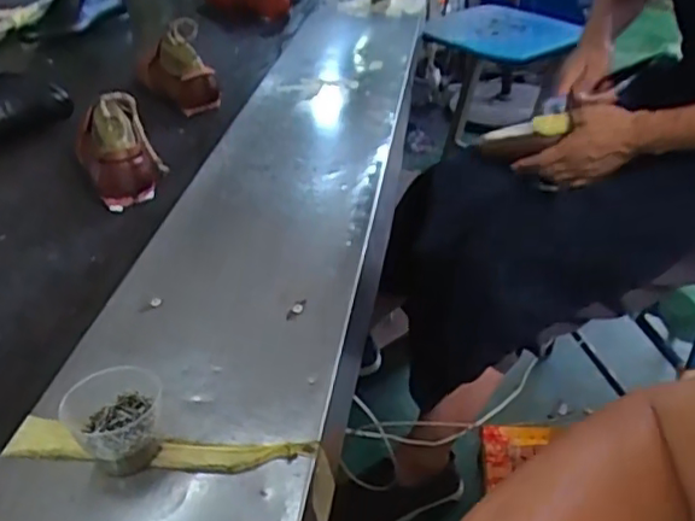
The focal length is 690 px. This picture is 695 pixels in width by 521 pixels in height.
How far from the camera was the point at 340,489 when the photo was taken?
1216 mm

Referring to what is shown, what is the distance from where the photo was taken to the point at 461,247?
3.251 ft

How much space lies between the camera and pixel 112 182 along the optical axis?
0.842 meters

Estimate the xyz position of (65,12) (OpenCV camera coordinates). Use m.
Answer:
(-0.611, -0.538, 1.495)

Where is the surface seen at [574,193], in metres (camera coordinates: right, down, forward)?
(0.349, -0.103, 1.058)

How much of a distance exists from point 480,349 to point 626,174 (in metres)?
0.338

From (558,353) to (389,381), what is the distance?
373 millimetres

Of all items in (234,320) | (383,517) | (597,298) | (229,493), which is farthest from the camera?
(383,517)

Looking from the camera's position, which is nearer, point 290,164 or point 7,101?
point 290,164

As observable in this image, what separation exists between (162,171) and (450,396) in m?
0.564

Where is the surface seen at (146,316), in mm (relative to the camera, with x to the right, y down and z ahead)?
(-183, 51, 627)

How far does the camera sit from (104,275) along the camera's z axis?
759 mm

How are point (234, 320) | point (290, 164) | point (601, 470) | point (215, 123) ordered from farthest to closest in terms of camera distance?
point (215, 123) → point (290, 164) → point (234, 320) → point (601, 470)

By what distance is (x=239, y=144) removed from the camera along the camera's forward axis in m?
0.923

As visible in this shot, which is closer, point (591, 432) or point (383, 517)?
point (591, 432)

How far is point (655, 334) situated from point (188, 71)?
1150 millimetres

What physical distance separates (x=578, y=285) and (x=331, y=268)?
458 millimetres

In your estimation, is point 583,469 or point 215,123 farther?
point 215,123

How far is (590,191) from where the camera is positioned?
1.043 meters

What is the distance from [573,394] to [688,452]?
49.26 inches

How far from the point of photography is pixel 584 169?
1.048 metres

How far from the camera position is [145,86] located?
1.153 m

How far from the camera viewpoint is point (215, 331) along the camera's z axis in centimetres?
61.6
